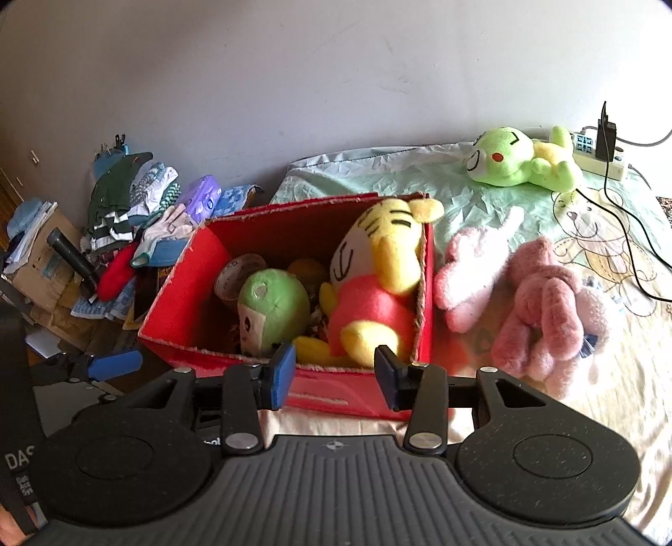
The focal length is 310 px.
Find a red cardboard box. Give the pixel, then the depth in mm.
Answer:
(177, 294), 349 mm

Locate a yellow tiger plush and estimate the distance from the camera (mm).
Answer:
(378,277), 245 mm

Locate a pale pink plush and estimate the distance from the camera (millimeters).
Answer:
(475, 269), 292 millimeters

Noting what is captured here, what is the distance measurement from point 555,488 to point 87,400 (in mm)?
193

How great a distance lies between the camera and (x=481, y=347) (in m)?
0.30

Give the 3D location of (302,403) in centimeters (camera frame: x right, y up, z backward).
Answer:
(-3.4, -13.3, -30.1)

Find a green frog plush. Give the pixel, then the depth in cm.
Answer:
[517, 158], 39.0 cm

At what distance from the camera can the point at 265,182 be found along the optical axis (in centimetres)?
81.4

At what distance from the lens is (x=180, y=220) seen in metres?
0.62

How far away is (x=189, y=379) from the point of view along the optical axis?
7.9cm

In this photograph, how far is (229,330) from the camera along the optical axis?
412mm

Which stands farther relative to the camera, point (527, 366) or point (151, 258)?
point (151, 258)

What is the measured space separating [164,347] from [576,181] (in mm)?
567

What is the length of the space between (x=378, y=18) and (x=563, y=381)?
0.61 metres

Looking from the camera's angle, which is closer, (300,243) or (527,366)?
(527,366)

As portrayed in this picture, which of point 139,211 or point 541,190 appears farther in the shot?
point 139,211

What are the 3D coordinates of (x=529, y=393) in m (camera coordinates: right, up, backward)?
(0.053, -0.033, -0.069)

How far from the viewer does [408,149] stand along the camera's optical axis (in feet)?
1.92

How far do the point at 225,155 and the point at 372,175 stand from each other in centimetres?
44.1

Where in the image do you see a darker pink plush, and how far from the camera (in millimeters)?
(550,311), 223 millimeters

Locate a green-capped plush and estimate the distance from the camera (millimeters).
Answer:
[269,303], 290 millimeters

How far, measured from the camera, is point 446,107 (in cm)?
53.6

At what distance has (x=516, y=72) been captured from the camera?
16.72 inches
